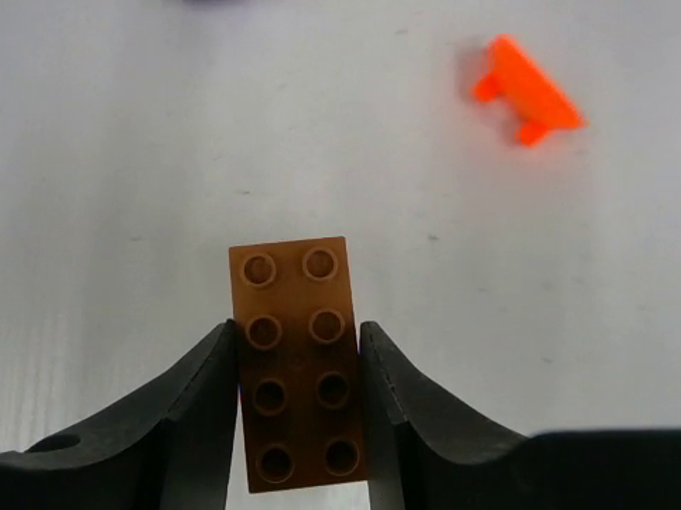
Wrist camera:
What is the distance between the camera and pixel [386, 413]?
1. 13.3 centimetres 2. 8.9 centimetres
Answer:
2. 8.9 centimetres
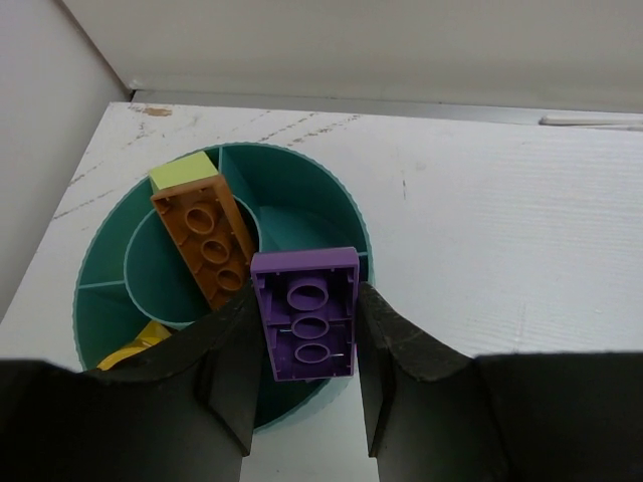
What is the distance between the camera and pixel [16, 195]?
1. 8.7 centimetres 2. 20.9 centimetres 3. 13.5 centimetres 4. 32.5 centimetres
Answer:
4. 32.5 centimetres
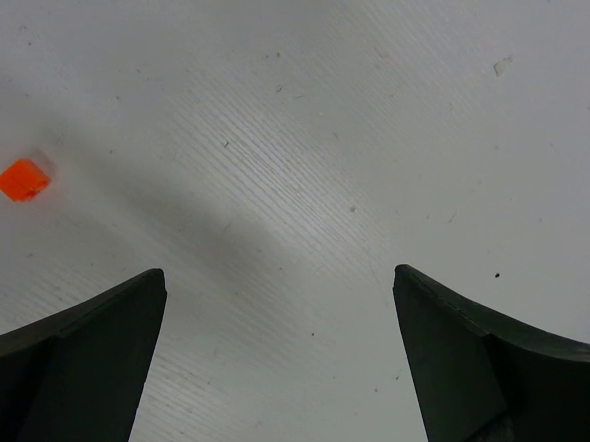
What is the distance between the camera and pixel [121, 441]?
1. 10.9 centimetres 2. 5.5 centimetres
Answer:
1. 10.9 centimetres
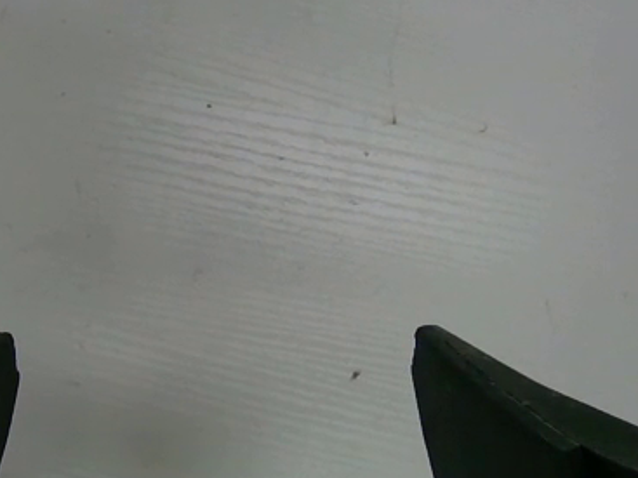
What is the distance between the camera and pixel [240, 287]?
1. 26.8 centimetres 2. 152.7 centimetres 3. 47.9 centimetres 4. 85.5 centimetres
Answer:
1. 26.8 centimetres
